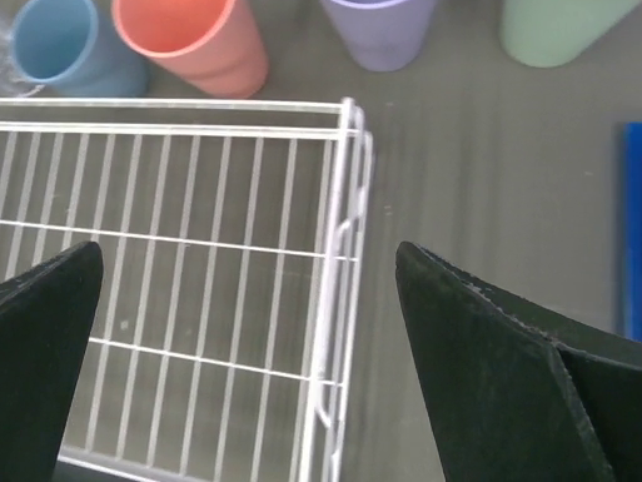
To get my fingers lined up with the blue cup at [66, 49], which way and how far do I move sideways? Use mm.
Left by 163 mm.

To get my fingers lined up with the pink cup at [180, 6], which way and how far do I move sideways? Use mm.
Left by 57 mm.

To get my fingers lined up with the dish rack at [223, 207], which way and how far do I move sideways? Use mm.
Left by 27 mm.

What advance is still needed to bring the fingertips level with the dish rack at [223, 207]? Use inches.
6.8 in.

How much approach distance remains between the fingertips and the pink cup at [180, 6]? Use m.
0.269 m.

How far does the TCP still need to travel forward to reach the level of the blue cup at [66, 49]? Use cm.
28.3 cm.

